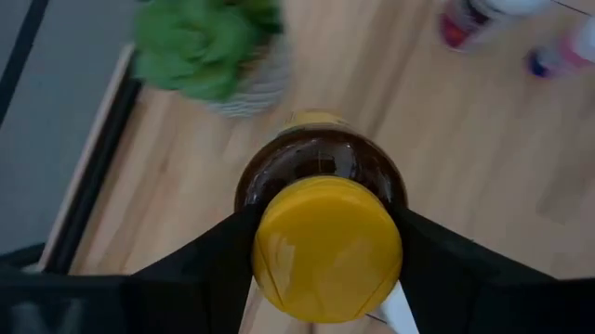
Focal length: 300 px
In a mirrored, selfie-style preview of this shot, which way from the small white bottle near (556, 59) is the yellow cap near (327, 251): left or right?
right
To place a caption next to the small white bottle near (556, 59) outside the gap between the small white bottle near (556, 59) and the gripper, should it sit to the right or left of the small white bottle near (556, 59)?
right
